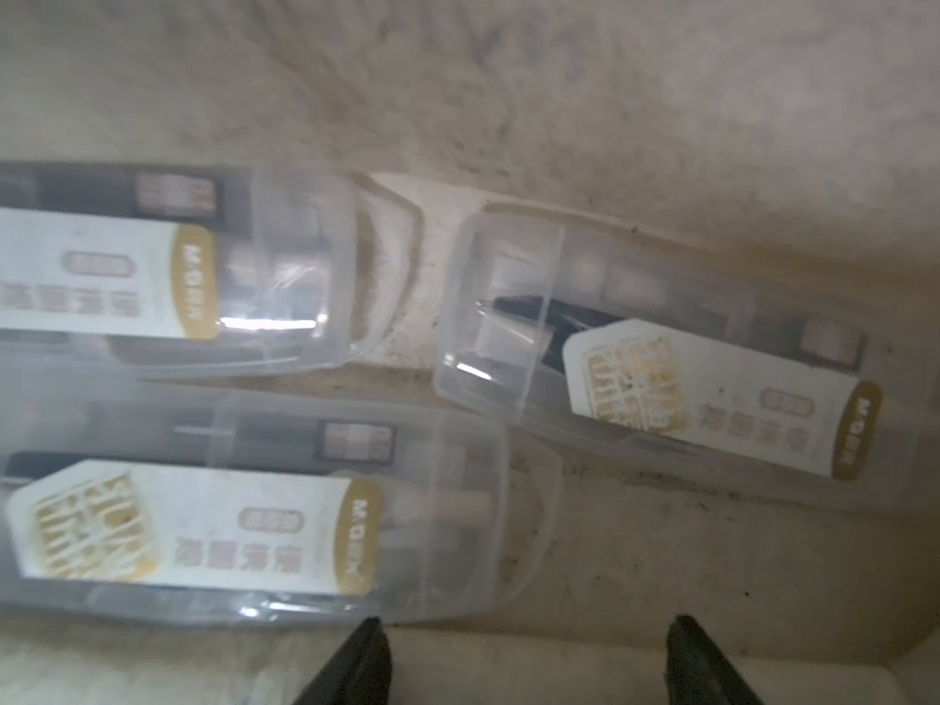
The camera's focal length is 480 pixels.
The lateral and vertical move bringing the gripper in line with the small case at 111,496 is 91 mm left and 21 mm up.
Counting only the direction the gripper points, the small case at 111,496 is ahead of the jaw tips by 18 mm.
